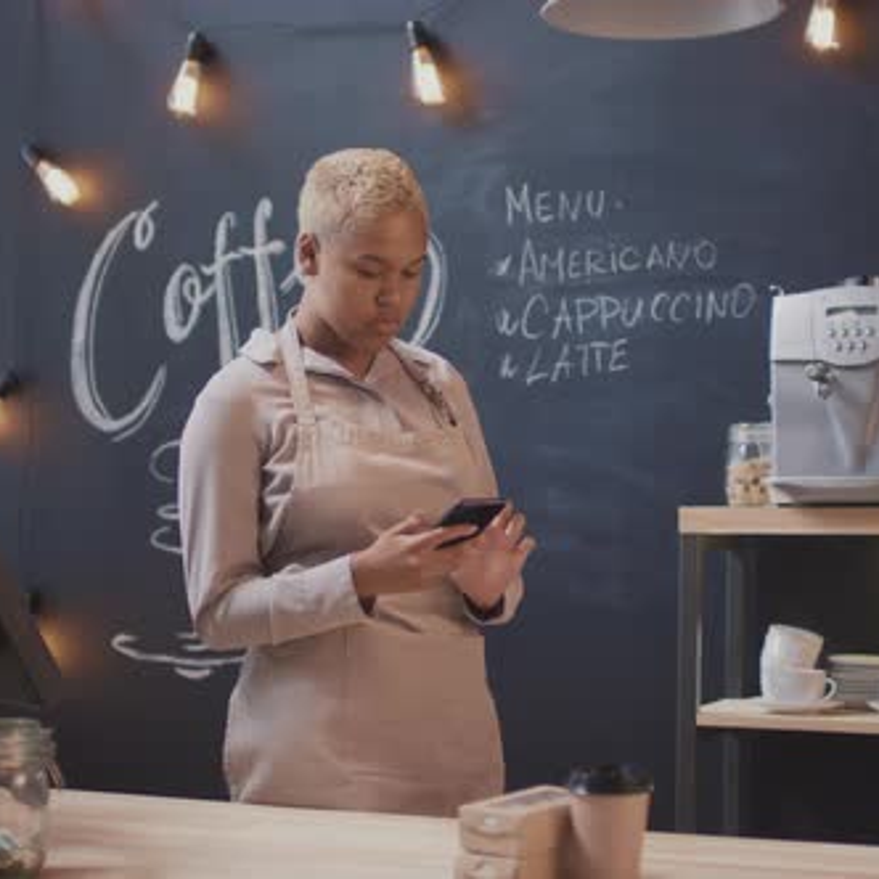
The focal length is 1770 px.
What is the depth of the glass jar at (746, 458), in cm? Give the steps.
Edge pixels: (750, 422), (746, 506)
Physical span ≈ 17.4 cm
Span in the image = √((750 − 746)² + (506 − 422)²) = 84 px
Distance from the camera = focal length × physical span ÷ span in the image = 1770 × 17.4 ÷ 84 = 366.6 cm
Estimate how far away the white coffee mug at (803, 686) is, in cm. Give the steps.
Edge pixels: (760, 684), (836, 687)
Physical span ≈ 15.1 cm
Span in the image = √((836 − 760)² + (687 − 684)²) = 76 px
Distance from the camera = focal length × physical span ÷ span in the image = 1770 × 15.1 ÷ 76 = 351.7 cm
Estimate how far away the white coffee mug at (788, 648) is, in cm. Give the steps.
Edge pixels: (761, 646), (824, 645)
Physical span ≈ 12.6 cm
Span in the image = √((824 − 761)² + (646 − 645)²) = 63 px
Distance from the camera = focal length × physical span ÷ span in the image = 1770 × 12.6 ÷ 63 = 354.0 cm
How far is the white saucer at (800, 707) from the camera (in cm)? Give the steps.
Edge pixels: (759, 707), (842, 706)
Physical span ≈ 16.5 cm
Span in the image = √((842 − 759)² + (707 − 706)²) = 83 px
Distance from the camera = focal length × physical span ÷ span in the image = 1770 × 16.5 ÷ 83 = 351.9 cm
